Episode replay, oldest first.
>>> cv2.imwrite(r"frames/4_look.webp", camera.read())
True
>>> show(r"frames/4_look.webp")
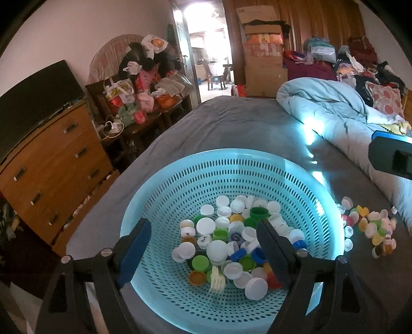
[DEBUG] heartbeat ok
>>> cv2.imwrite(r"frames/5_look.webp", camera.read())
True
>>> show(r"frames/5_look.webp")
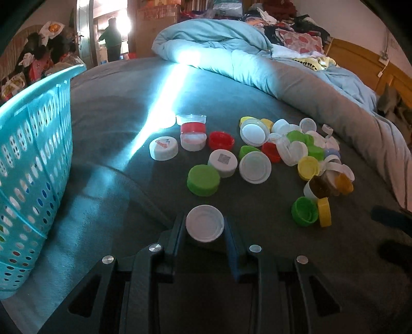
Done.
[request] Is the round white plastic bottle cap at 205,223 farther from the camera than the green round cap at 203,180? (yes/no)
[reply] No.
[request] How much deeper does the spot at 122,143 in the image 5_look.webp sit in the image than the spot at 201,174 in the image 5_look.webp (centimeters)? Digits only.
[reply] 3.5
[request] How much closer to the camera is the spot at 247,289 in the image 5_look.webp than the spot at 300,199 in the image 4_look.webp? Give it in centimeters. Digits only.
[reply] 18.2
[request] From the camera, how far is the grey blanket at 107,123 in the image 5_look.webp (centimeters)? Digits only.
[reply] 20.9
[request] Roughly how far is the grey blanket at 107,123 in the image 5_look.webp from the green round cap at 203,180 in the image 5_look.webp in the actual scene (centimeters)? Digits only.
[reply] 19.1
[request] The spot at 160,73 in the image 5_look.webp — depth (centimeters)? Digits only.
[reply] 42.9
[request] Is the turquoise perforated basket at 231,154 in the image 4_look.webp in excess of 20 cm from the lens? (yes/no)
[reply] Yes.
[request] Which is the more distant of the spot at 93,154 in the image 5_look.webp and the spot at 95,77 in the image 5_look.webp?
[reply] spot at 95,77 in the image 5_look.webp
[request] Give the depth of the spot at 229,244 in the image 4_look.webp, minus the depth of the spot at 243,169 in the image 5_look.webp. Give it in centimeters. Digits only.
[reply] 9.7
